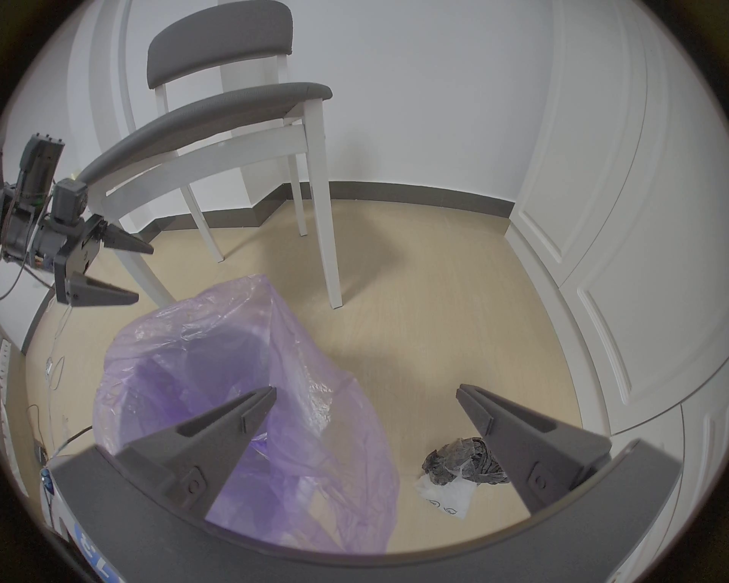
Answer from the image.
Pixel (455, 427) — depth?
(A) 63.7 centimetres (B) 43.7 centimetres (C) 29.9 centimetres
-> C
I want to know how far pixel (465, 284) is from the camera.
(A) 53.9 centimetres (B) 15.9 centimetres (C) 29.3 centimetres (D) 99.0 centimetres
-> A
Which is at less depth: pixel (216, 192) or pixel (472, 368)?
(A) pixel (472, 368) (B) pixel (216, 192)
-> A
In this image, which is closer: pixel (338, 251) or pixel (421, 385)?
(A) pixel (421, 385) (B) pixel (338, 251)
-> A
Could you tell me how far apart pixel (399, 149) and pixel (338, 251) really are?
(A) 260.4 centimetres (B) 118.6 centimetres (C) 24.6 centimetres (D) 54.0 centimetres
-> D
Using depth, how far is pixel (421, 385) from pixel (465, 284)?
(A) 20.9 centimetres (B) 32.9 centimetres
-> B
